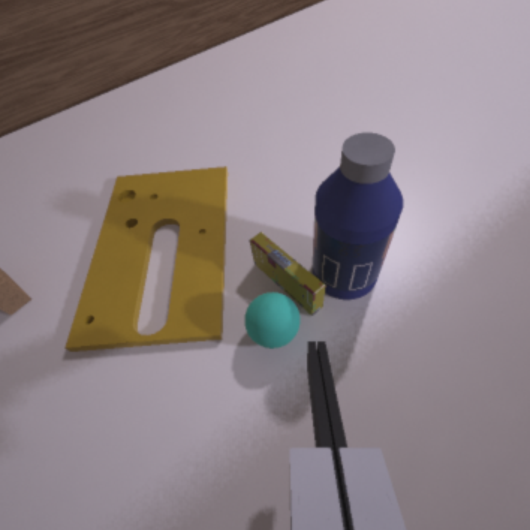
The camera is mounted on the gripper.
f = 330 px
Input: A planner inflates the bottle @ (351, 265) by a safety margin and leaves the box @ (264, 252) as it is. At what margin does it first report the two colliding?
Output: Approximately 1 centimetre.
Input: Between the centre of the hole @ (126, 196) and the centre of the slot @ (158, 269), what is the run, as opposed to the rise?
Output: Approximately 11 centimetres.
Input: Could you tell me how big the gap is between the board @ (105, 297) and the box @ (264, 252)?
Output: Approximately 3 centimetres.
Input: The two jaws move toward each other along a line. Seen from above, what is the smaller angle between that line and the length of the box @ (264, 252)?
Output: Approximately 48 deg.
